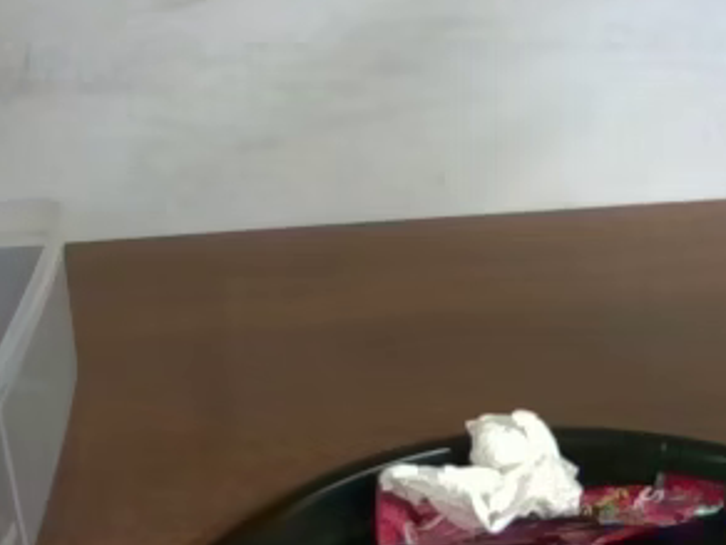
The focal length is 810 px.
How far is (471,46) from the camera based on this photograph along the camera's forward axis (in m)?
0.595

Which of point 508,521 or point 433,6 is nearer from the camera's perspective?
point 508,521

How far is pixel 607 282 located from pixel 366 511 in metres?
0.278

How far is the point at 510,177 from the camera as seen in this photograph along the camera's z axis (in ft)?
2.107

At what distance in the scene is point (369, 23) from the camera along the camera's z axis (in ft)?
1.897

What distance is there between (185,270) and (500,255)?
0.735 feet

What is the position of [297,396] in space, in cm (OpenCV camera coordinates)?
(-3.6, 6.7, 42.9)

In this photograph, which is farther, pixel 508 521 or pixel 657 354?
pixel 657 354

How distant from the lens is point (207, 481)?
0.366 m

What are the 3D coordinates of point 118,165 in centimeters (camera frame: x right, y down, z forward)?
(-18.3, -7.9, 59.6)

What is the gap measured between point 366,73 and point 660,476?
35.6 cm

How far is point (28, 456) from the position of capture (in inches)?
12.36

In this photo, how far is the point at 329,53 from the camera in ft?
1.911

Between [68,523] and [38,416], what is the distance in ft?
0.167

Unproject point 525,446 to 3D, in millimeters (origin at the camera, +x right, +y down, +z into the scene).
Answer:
(66, 71, 332)

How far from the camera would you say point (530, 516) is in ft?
1.011

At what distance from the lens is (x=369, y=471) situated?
0.343 metres

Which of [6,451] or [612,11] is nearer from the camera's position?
[6,451]

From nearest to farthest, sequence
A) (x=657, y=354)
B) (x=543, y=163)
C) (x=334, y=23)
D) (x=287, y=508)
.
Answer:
(x=287, y=508) → (x=657, y=354) → (x=334, y=23) → (x=543, y=163)

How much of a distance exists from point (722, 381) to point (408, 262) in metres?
0.217

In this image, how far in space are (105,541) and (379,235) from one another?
342mm

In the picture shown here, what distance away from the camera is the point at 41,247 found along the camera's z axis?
0.403 m

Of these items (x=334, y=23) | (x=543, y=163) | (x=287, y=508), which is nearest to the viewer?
(x=287, y=508)
